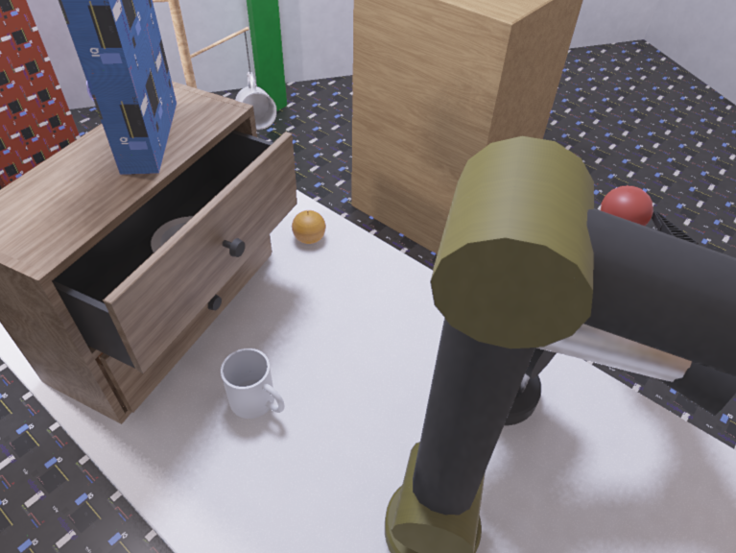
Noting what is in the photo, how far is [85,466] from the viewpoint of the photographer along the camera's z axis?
169.8cm

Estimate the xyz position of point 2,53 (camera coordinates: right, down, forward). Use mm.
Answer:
(-1289, -787, 2009)

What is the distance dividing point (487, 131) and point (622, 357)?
1293 mm

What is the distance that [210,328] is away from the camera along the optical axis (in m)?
1.021

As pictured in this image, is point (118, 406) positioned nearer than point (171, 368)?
Yes

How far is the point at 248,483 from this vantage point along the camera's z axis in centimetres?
83.1

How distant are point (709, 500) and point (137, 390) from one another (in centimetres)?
86.6

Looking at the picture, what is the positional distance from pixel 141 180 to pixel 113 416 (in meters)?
0.369

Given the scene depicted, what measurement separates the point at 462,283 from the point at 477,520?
0.442 meters

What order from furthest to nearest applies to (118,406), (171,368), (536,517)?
(171,368), (118,406), (536,517)

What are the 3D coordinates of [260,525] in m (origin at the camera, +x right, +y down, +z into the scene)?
(-0.149, 0.345, 0.791)

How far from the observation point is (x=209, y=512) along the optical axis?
2.630 ft

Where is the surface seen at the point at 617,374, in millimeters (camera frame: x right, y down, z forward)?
(862, 340, 1972)

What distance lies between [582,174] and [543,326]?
0.109 m

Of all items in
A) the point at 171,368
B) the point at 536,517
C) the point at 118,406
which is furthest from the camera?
the point at 171,368

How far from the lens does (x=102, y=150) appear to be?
0.824m

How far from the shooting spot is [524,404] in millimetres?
893

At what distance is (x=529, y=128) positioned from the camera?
2111 mm

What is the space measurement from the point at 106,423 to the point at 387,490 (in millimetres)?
447

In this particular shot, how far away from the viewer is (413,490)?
0.678 metres

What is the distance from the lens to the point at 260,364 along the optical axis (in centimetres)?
90.7
